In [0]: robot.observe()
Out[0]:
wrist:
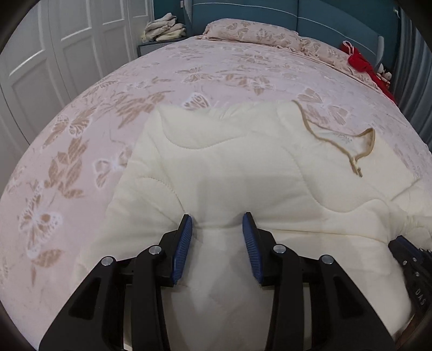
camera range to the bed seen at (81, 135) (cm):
20.4
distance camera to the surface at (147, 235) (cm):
10.9
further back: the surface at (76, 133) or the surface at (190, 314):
surface at (76, 133)
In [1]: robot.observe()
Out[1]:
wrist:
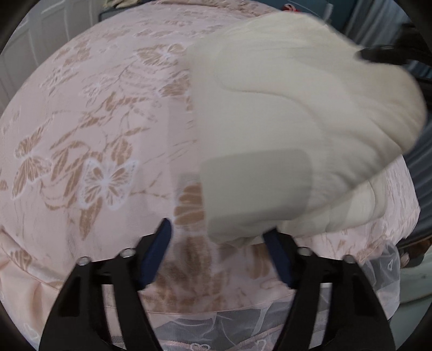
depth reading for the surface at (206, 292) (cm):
12.4
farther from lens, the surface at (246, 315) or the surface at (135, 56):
surface at (135, 56)
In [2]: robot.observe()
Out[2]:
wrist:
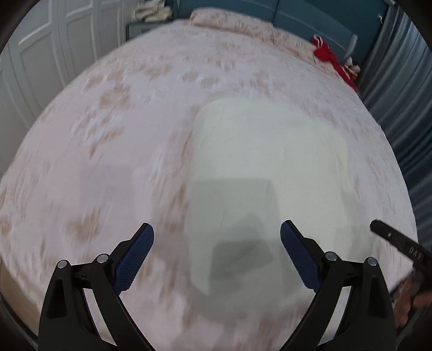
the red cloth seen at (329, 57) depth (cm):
92.4
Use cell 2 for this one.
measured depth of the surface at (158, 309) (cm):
15.1
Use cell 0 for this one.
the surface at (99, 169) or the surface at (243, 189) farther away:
surface at (99, 169)
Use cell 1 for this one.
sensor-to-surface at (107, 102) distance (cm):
18.6
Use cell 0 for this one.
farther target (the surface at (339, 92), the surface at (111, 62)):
surface at (111, 62)
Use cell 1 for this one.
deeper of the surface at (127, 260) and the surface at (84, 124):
surface at (84, 124)
